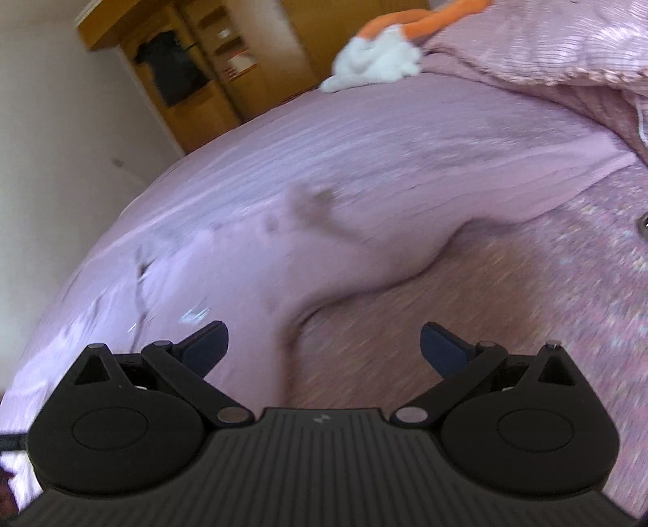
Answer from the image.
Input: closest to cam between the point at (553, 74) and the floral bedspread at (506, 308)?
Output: floral bedspread at (506, 308)
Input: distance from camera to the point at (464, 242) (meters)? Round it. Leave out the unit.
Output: 0.20
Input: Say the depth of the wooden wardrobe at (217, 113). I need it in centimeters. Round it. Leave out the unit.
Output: 289
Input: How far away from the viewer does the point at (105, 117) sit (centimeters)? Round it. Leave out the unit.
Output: 211
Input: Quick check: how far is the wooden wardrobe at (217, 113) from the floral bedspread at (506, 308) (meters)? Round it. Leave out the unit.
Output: 3.38
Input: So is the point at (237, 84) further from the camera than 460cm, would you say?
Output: No.
